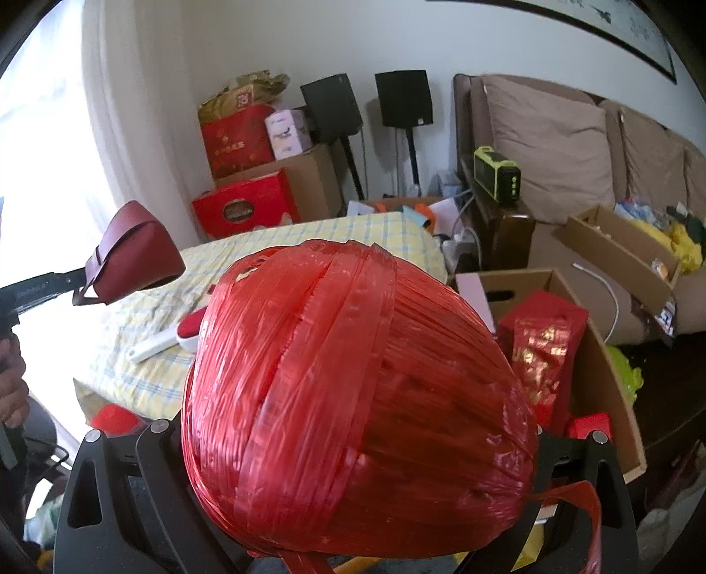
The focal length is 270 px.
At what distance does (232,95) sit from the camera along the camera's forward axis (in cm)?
65.0

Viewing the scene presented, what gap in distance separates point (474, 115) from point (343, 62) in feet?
1.80

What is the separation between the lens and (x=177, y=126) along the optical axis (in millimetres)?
608

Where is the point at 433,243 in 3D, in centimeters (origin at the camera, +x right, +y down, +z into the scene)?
(13.7, -7.8, 40.9)

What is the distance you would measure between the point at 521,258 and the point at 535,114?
591 millimetres

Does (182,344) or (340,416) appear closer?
(340,416)

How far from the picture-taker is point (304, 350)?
0.06 metres

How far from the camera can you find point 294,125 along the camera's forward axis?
73.0 centimetres

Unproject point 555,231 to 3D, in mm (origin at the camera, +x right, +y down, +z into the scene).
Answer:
(635, -186, 631)

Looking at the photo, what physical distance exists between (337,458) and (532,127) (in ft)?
3.23

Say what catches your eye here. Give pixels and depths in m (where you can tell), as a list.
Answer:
- open cardboard box [609,380]
- table [353,234]
- sofa [552,141]: 0.583 m

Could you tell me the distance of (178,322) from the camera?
332 mm

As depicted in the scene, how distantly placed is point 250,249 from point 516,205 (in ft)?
1.70

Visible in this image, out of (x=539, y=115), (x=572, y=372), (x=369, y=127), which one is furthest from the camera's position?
(x=369, y=127)

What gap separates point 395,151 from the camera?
1.03 metres

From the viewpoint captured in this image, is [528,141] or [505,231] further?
[528,141]

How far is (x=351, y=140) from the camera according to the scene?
100.2 cm

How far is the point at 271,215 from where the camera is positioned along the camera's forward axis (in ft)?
2.57
